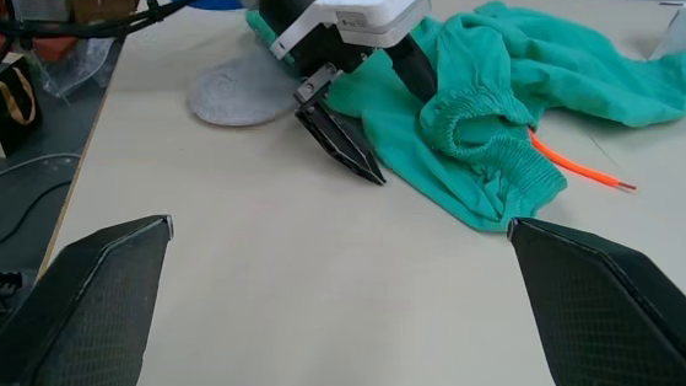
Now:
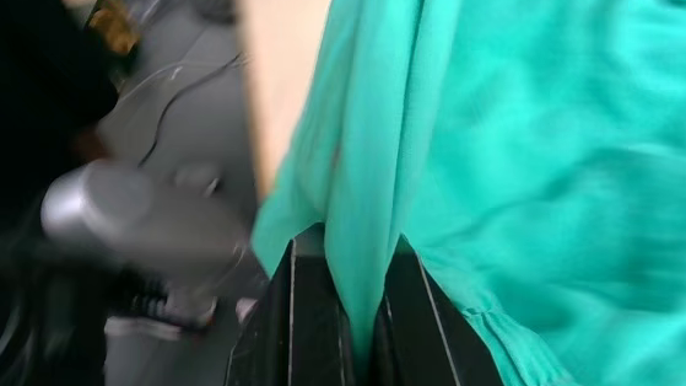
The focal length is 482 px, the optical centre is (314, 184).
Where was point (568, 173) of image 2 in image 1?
out of view
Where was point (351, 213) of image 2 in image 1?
moved
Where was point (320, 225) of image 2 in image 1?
on the gripper
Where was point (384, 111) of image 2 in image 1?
moved
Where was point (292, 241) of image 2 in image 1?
on the gripper
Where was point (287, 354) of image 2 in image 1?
on the gripper
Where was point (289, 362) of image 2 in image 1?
on the gripper
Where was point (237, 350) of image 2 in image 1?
on the gripper
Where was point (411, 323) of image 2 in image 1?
on the gripper
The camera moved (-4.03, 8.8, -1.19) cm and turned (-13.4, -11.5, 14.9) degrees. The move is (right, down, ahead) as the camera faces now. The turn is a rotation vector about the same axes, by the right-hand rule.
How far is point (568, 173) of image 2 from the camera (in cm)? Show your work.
Same point in image 1: out of view, so can't triangulate
Depth ≈ 17.8 cm
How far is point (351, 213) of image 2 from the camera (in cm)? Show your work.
Same point in image 1: it moved, so can't triangulate
Depth ≈ 6.9 cm
